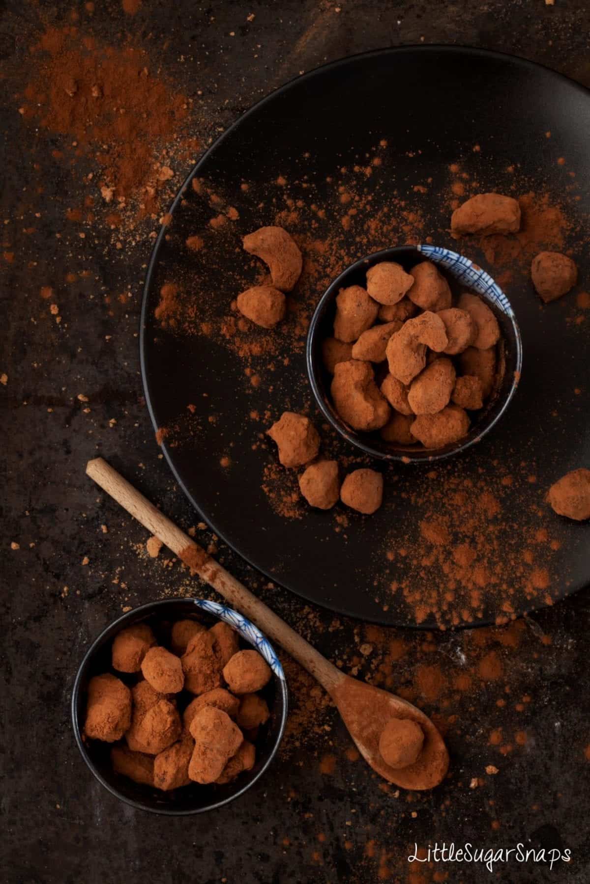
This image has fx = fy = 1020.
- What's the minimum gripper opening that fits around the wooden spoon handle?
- About 10 mm, judging by the image.
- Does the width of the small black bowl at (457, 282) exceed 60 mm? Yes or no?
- Yes.
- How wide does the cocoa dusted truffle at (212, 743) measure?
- About 21 mm across.
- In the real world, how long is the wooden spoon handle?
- Estimated 159 mm.
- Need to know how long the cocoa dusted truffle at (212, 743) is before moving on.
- About 33 mm, I think.
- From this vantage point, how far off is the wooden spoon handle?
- That's 488 mm.
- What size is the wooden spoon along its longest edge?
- About 227 mm.
